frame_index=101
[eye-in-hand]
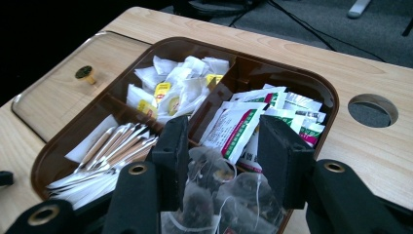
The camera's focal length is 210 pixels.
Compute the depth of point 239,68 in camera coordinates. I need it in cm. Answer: 27.8 cm
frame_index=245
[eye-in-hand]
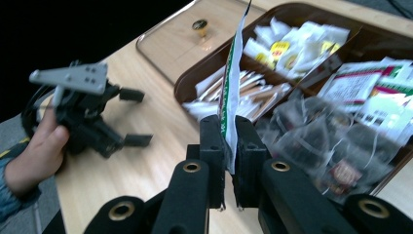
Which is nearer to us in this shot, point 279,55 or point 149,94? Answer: Point 279,55
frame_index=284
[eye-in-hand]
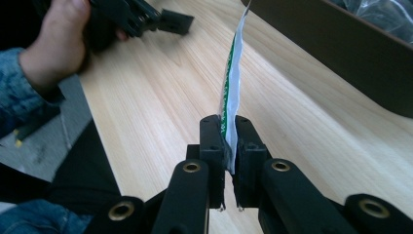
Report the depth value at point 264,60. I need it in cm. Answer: 21.8 cm
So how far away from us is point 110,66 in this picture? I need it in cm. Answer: 28.7 cm
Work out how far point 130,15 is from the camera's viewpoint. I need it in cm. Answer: 21.3 cm
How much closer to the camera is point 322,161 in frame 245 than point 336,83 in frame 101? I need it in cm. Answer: 7.4 cm
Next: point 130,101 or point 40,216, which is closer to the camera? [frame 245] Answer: Point 130,101
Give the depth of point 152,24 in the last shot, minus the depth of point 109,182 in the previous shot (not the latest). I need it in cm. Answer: -9.5 cm
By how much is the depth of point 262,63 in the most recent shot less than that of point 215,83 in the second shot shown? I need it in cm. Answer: 9.6 cm
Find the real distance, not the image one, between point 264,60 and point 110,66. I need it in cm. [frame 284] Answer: 20.2 cm
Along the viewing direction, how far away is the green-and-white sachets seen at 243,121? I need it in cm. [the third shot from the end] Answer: 21.5 cm
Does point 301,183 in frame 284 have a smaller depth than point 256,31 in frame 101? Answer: Yes
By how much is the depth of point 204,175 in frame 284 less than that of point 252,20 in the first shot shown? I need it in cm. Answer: 139.6 cm
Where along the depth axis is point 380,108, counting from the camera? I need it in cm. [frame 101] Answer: 25.9 cm
